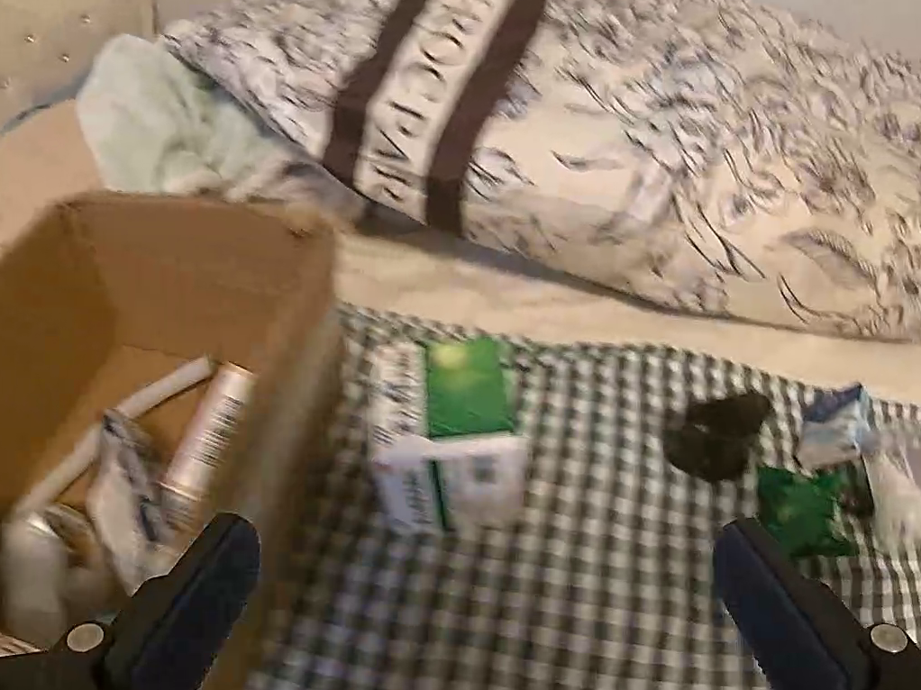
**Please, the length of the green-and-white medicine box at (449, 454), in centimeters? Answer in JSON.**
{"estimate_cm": 11.4}

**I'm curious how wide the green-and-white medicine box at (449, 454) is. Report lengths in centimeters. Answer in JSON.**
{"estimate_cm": 7.8}

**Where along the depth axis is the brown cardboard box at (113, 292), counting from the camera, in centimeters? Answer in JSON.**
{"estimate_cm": 36.7}

